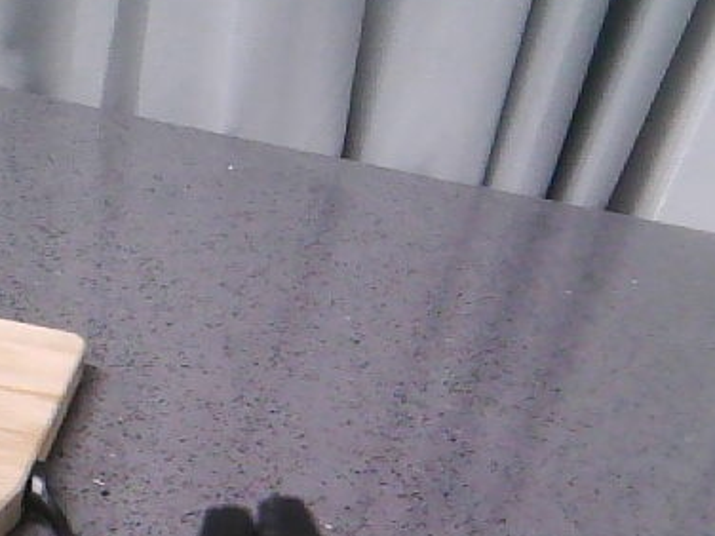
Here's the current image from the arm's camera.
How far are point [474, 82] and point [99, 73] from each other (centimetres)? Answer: 27.9 cm
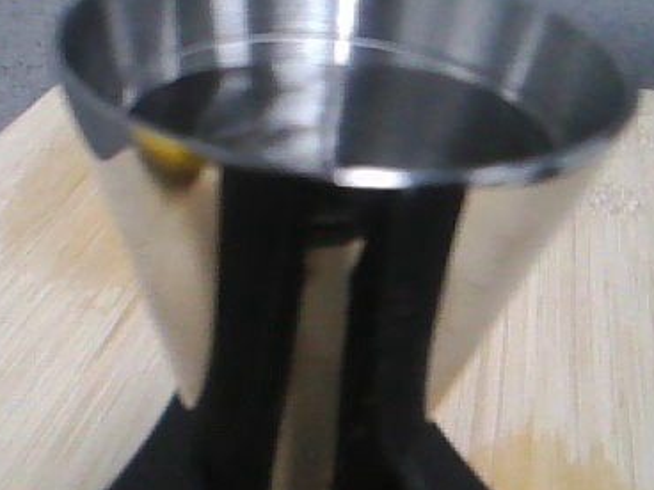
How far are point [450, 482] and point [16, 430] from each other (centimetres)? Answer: 12.5 cm
